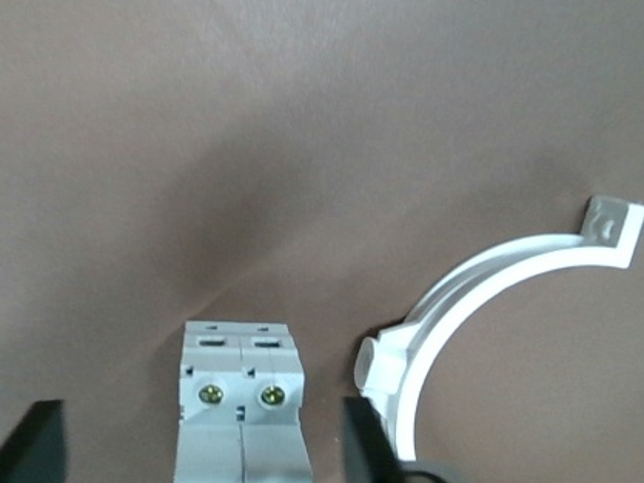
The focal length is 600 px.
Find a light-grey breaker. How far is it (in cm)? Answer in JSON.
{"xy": [244, 453], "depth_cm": 15.7}
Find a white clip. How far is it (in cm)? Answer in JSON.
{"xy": [486, 299], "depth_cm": 20.2}
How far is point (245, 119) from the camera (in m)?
0.197
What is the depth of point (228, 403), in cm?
17.0
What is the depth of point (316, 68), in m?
0.195
